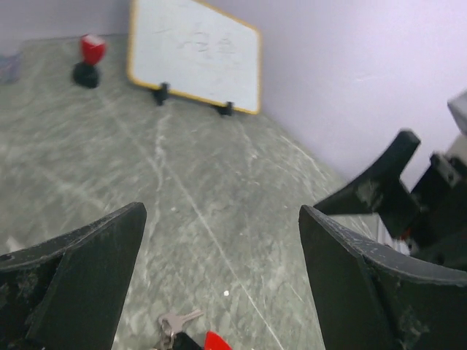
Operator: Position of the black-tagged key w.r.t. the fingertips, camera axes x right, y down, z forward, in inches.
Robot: [-2.1, 5.7, 5.4]
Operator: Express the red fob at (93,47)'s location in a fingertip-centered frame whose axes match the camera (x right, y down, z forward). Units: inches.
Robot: [-8.1, -8.2, 10.5]
